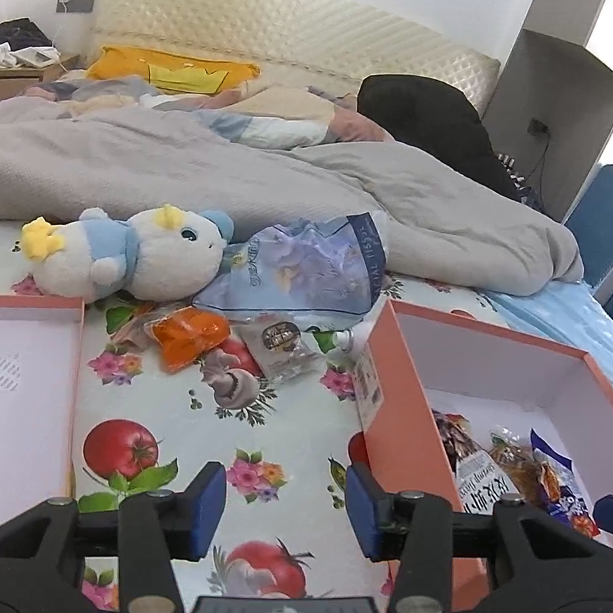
Suppose wrapping paper unrolled sideways across the frame reached the brown packet at (285, 348) first and the plush toy second. Which edge, right or left, did it start at?
right
Does nudging the orange packet at (191, 336) toward the left edge of the picture mean closing in on the brown packet at (285, 348) sideways?
no
If this image were split down the middle into two tiles, which tile would hold the plush toy, left or right?
left
